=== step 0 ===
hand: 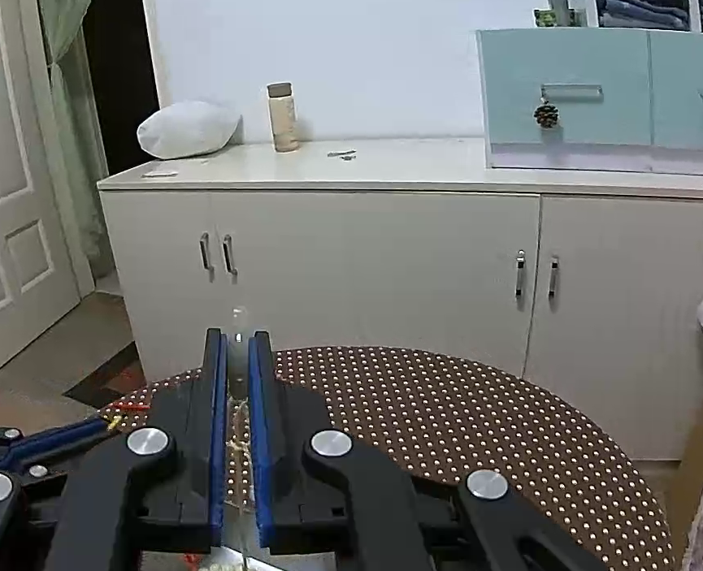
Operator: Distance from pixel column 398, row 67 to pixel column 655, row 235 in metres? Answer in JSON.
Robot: {"estimate_m": 0.83}
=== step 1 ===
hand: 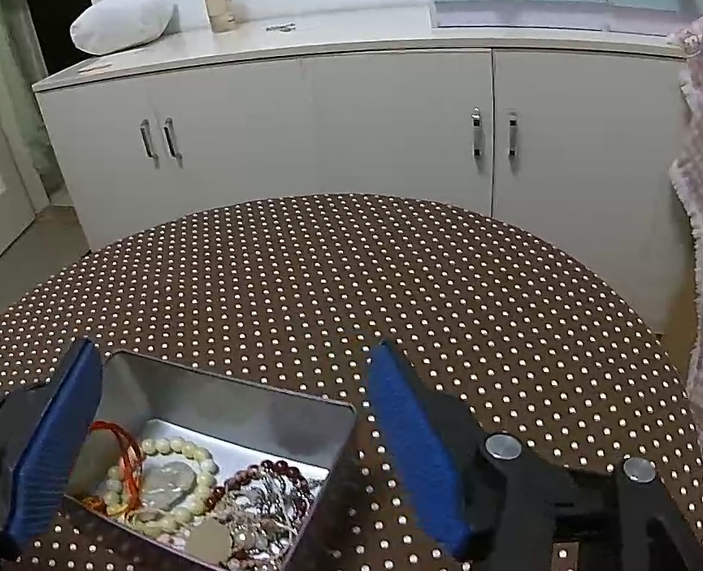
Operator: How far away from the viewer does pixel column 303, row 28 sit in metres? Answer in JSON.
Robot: {"estimate_m": 1.08}
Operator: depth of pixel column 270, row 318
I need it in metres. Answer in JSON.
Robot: {"estimate_m": 0.37}
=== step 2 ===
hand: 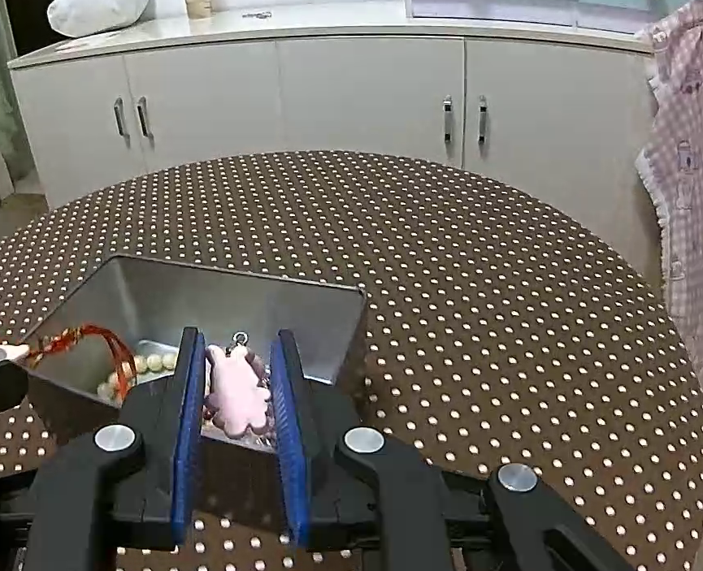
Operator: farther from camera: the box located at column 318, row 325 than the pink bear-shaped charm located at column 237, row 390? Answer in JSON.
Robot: {"estimate": true}
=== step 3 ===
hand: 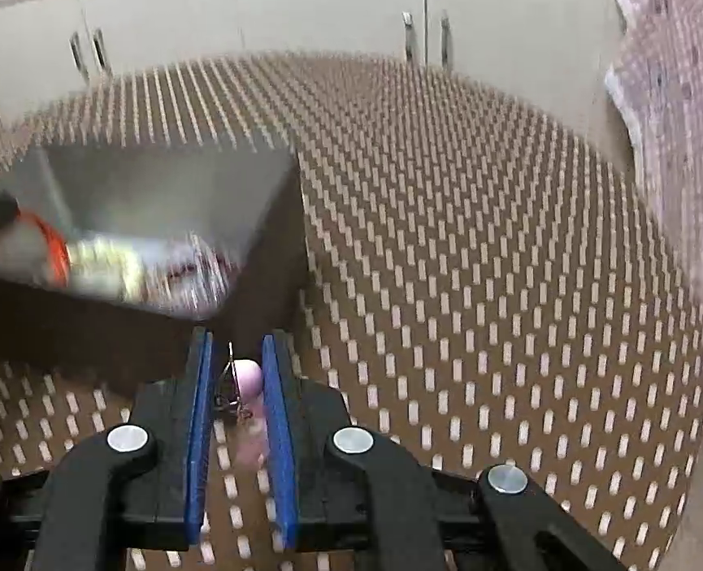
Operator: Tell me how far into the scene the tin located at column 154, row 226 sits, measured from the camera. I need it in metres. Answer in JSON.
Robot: {"estimate_m": 0.24}
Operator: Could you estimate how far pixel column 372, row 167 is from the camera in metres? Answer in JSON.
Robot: {"estimate_m": 0.31}
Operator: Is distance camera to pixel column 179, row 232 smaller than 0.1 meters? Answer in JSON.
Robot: {"estimate": false}
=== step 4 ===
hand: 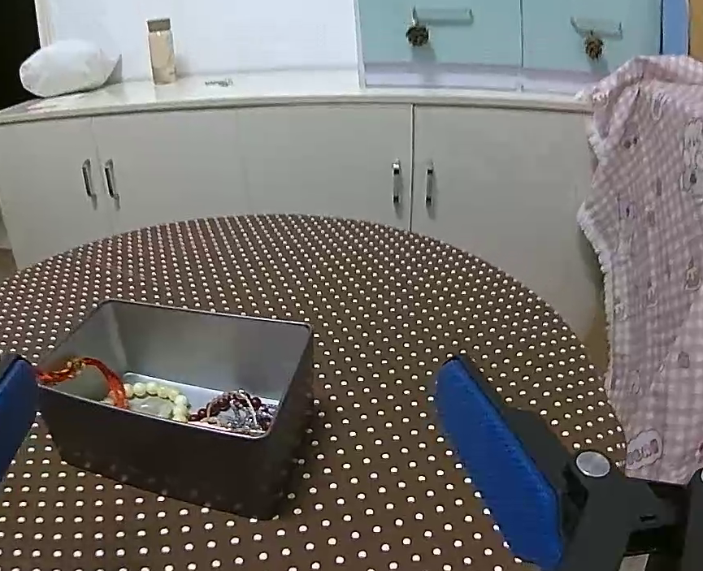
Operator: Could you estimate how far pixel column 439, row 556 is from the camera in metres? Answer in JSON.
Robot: {"estimate_m": 0.23}
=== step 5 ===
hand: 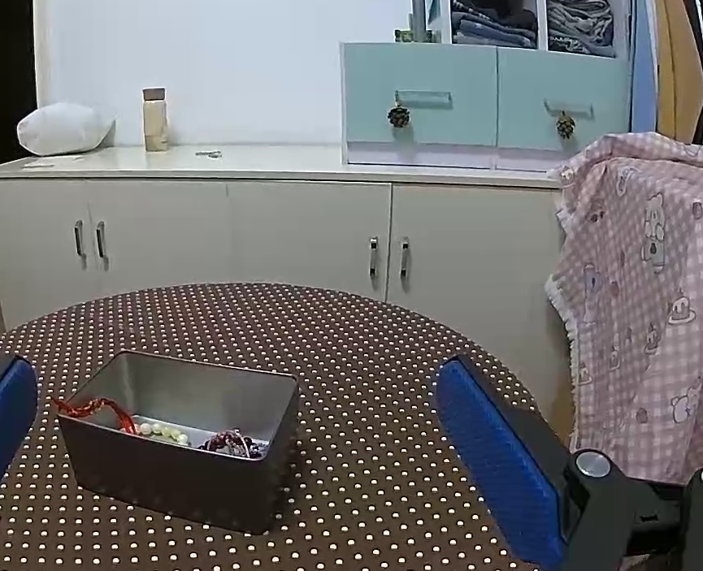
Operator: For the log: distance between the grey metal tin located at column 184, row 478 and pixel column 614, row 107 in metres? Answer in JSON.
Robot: {"estimate_m": 1.21}
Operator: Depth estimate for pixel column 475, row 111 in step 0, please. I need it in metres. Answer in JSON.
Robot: {"estimate_m": 1.30}
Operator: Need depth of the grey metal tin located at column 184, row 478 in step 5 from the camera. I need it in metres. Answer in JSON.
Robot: {"estimate_m": 0.27}
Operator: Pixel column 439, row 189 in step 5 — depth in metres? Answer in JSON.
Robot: {"estimate_m": 1.08}
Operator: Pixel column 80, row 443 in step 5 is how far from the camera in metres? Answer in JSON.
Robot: {"estimate_m": 0.28}
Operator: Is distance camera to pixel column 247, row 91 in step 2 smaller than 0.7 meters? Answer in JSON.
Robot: {"estimate": false}
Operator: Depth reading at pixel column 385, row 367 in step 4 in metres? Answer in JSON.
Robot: {"estimate_m": 0.36}
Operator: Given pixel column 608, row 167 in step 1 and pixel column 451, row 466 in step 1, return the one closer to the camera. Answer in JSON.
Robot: {"estimate": "pixel column 451, row 466 in step 1"}
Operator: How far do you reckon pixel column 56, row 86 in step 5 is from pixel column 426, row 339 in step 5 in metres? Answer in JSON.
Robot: {"estimate_m": 1.64}
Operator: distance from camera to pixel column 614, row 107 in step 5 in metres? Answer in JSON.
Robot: {"estimate_m": 1.06}
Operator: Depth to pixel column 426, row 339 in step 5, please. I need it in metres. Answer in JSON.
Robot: {"estimate_m": 0.53}
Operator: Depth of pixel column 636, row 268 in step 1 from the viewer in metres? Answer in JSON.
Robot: {"estimate_m": 1.00}
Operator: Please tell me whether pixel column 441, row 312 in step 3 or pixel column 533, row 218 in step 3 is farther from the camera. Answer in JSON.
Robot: {"estimate": "pixel column 533, row 218 in step 3"}
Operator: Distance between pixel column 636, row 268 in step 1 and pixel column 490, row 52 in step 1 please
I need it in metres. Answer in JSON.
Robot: {"estimate_m": 0.58}
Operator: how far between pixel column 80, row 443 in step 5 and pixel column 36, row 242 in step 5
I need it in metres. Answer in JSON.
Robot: {"estimate_m": 1.15}
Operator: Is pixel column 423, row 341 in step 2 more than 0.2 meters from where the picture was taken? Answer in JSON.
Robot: {"estimate": true}
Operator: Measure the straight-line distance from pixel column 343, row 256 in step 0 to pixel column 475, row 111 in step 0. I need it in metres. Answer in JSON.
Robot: {"estimate_m": 0.58}
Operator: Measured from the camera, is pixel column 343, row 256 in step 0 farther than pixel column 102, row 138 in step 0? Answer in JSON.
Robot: {"estimate": false}
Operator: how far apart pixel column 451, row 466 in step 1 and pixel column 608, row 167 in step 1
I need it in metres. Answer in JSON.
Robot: {"estimate_m": 0.98}
